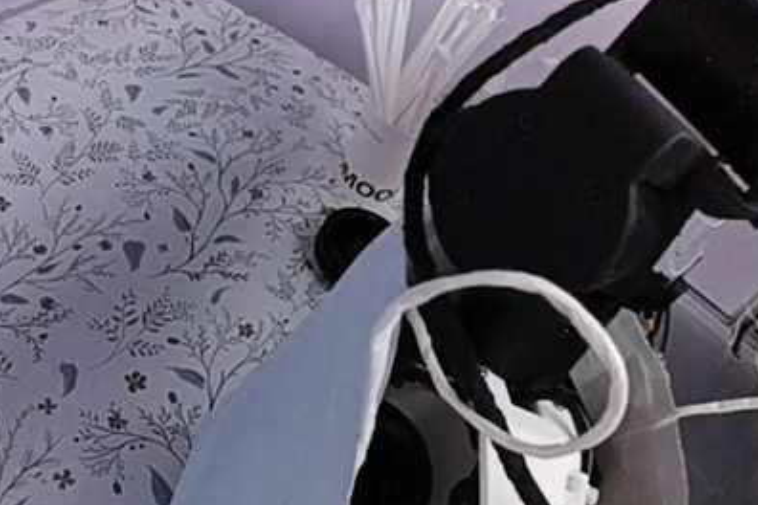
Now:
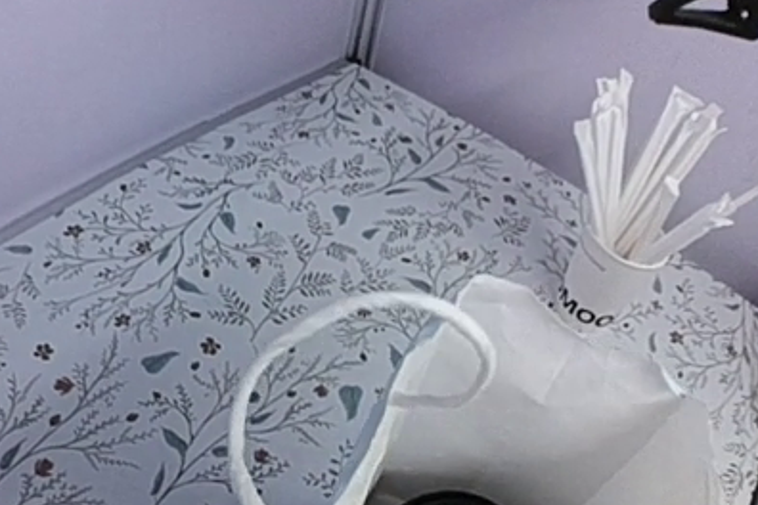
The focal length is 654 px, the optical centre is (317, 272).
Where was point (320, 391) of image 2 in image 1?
[105, 245]
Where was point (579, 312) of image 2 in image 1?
[358, 185]
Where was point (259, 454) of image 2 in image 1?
[45, 301]
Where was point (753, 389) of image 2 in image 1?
hidden
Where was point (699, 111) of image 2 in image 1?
[480, 3]
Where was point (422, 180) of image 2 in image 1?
[213, 67]
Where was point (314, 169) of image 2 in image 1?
[110, 52]
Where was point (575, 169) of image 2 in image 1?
[365, 69]
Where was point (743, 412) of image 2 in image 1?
hidden
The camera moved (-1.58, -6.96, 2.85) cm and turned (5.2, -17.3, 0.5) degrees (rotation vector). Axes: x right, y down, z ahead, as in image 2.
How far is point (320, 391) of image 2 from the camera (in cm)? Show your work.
Same point in image 1: (105, 245)
Lens distortion: too large to triangulate
Estimated depth: about 52.5 cm
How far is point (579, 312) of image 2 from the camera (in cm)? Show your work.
Same point in image 1: (358, 185)
Lens distortion: too large to triangulate
Estimated depth: about 59.3 cm
